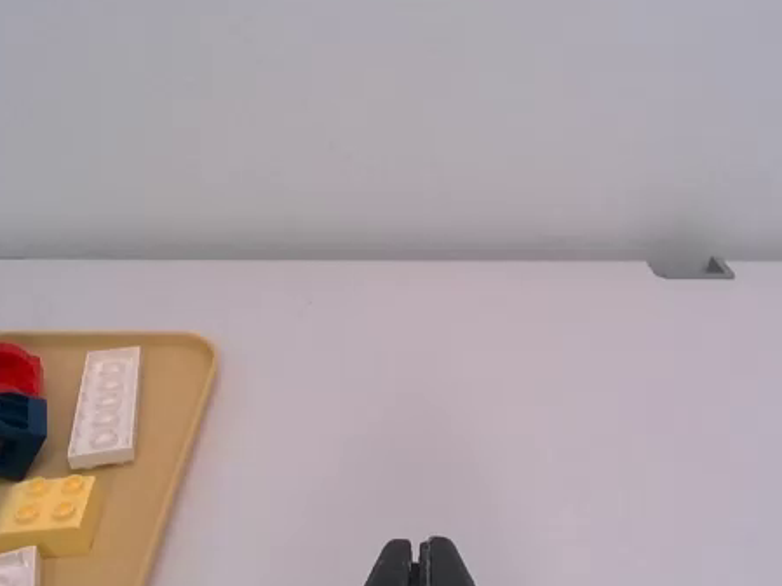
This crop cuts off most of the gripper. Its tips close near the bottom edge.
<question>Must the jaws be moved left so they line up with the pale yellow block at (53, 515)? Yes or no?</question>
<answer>yes</answer>
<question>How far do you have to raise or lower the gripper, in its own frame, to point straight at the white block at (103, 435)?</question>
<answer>down by 14.2 centimetres</answer>
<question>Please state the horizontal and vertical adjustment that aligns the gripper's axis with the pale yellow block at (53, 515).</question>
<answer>left by 16.2 centimetres, down by 13.7 centimetres</answer>
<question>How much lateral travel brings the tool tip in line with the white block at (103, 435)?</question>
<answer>left by 16.8 centimetres</answer>
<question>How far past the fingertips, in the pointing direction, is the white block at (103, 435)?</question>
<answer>approx. 23.7 centimetres</answer>
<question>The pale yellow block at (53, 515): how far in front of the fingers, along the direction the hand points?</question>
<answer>approx. 16.7 centimetres</answer>
